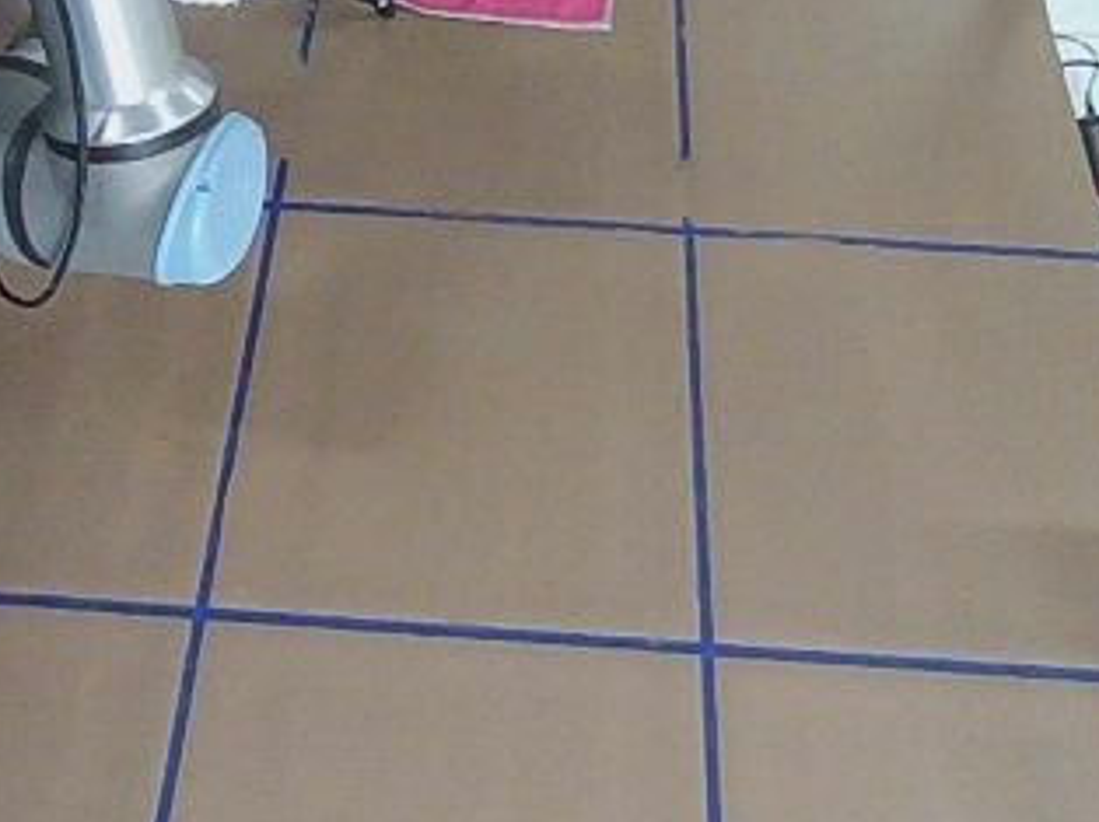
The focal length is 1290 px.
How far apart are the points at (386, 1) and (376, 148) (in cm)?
16.4
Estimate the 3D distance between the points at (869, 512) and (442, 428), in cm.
36.4
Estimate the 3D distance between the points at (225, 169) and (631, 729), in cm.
52.0
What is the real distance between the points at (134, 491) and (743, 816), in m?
0.541
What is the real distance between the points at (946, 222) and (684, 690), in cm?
54.2
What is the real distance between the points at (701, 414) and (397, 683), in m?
0.349
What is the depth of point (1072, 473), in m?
1.092
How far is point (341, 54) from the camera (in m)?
1.367
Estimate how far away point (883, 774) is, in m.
0.954
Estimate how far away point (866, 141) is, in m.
1.305
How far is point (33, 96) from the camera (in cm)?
91.1
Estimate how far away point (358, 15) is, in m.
1.399
